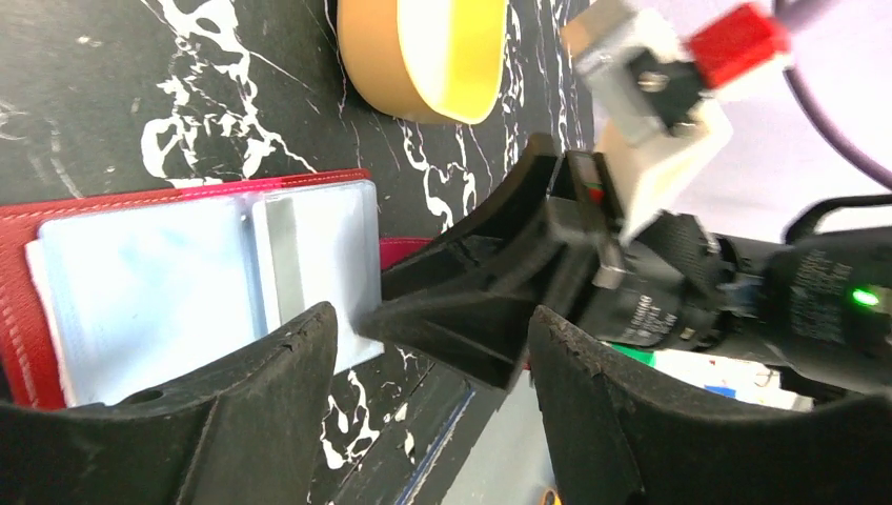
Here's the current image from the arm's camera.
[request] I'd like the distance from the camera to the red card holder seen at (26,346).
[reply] 0.131 m
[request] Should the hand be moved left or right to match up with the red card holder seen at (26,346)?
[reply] left
